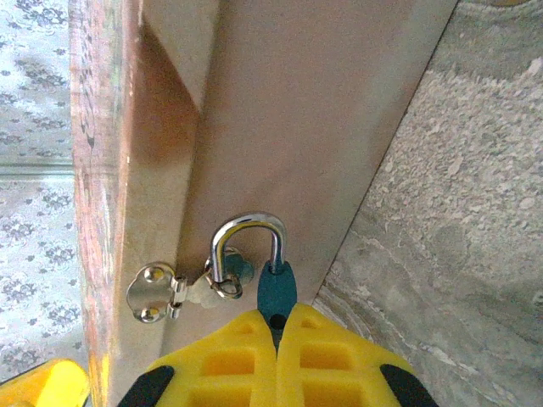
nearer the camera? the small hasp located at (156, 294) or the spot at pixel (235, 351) the spot at pixel (235, 351)
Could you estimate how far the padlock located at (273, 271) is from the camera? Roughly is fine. 0.10 metres
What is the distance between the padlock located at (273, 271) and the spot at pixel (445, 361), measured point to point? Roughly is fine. 0.06 metres
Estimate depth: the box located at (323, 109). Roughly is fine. 0.09 metres
